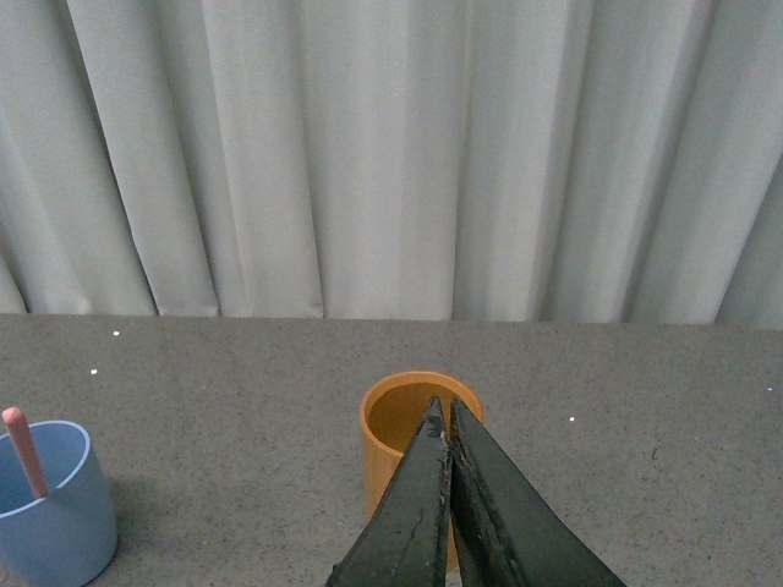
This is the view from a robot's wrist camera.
Question: wrist cam: the pink chopstick above or below the jaws' center line, how far
Roughly is fine.
Answer: 10 centimetres down.

Question: How far away along the pointing direction is the pink chopstick from the gripper fingertips? Roughly is fine.
Answer: 10 centimetres.

Question: How much does the wrist need to advance for the fingertips to be even with the blue cup? Roughly is fine.
Answer: 11 centimetres.

